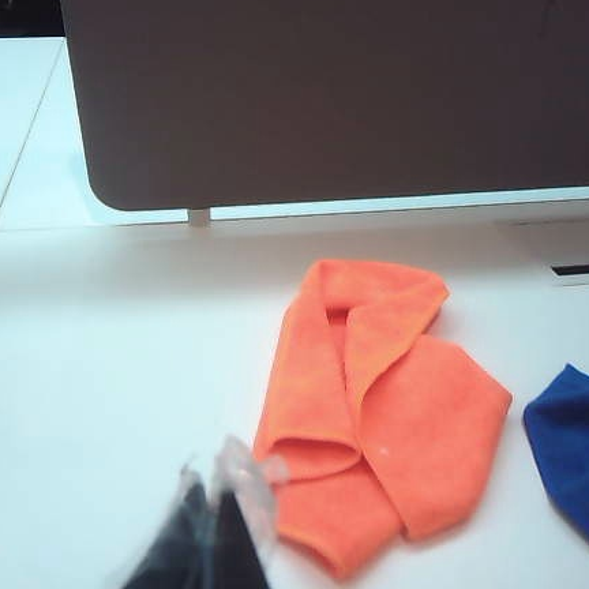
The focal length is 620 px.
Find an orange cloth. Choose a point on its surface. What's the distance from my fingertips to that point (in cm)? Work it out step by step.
Where the fingertips would meet: pixel (208, 511), depth ≈ 9.5 cm
Orange cloth: pixel (381, 412), depth ≈ 40.3 cm
Forward = object depth - fingertip depth = 40.3 - 9.5 = 30.8 cm
Right of the fingertips ≈ 8.2 cm
Down from the fingertips ≈ 5.9 cm
Total distance = √(forward² + right² + down²) = √(30.8² + 8.2² + 5.9²) = 32.4 cm
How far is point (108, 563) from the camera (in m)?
0.330
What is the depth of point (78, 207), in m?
0.645
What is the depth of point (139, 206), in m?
0.597
